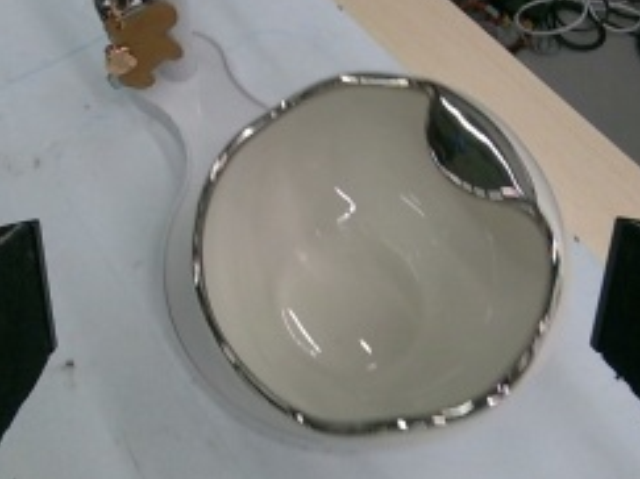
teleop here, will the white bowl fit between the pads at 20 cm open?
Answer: yes
